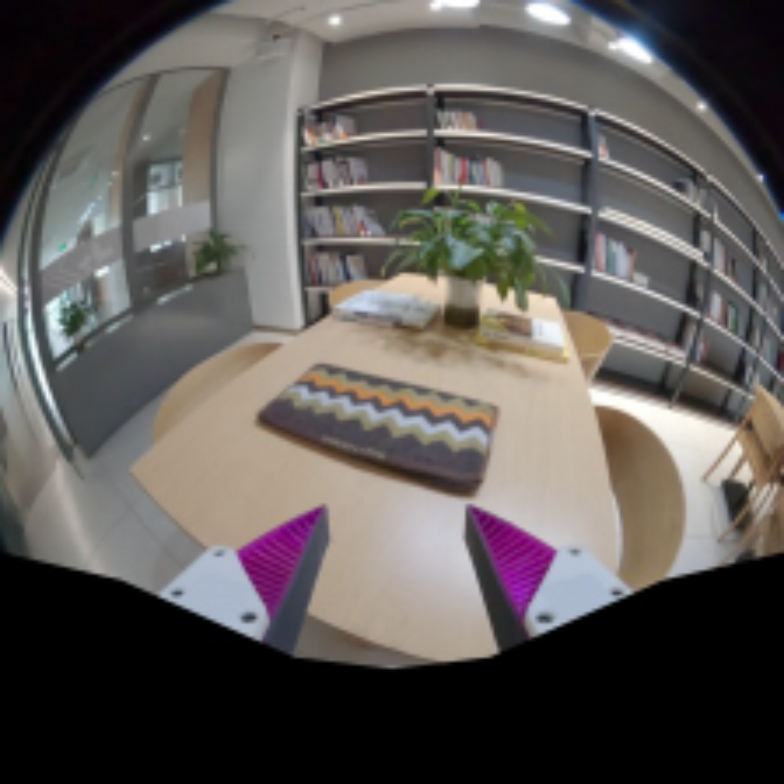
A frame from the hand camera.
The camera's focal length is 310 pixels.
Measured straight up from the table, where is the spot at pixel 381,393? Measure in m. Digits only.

0.017

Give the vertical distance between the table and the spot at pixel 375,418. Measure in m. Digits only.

0.018

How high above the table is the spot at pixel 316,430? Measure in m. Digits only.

0.018

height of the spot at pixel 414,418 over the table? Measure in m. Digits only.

0.018

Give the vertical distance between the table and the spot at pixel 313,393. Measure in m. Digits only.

0.018

